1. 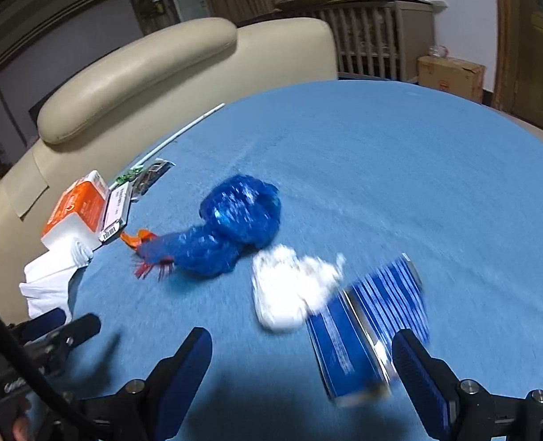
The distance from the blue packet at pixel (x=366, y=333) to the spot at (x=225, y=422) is 11.5 cm.
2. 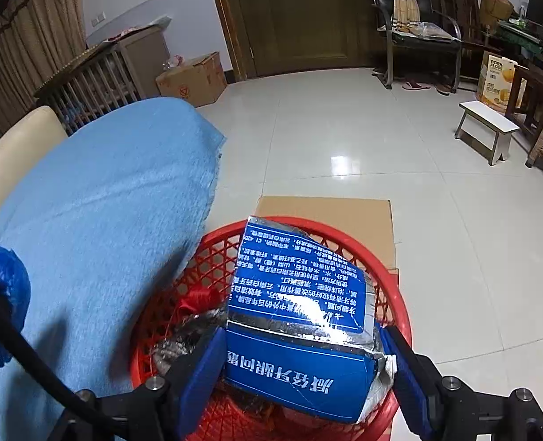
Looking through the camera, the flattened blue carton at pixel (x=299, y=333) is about 9.6 cm away.
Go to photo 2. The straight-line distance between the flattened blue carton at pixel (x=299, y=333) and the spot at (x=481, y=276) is 96.5 cm.
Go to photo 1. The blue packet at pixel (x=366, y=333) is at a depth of 15.0 cm.
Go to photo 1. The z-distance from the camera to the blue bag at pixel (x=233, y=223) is 21.9 cm.
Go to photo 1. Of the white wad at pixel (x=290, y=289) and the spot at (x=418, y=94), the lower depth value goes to the white wad at pixel (x=290, y=289).
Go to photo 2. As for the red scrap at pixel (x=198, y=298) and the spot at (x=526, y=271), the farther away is the spot at (x=526, y=271).
